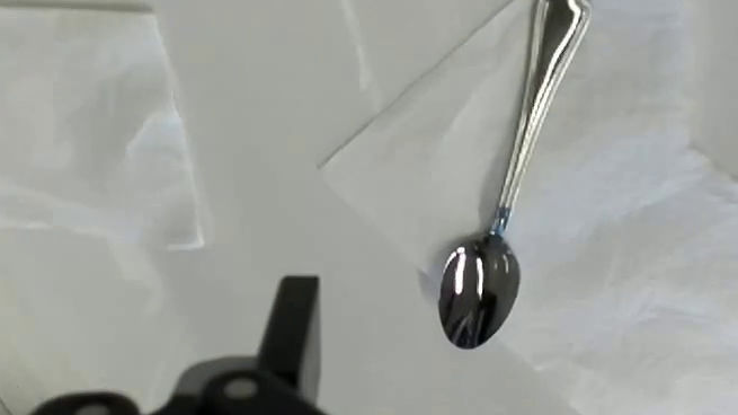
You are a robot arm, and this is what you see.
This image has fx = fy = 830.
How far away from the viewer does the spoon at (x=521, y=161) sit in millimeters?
333
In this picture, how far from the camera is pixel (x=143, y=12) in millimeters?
345
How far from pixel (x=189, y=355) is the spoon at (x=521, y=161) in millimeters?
234
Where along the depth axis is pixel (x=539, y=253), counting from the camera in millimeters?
360
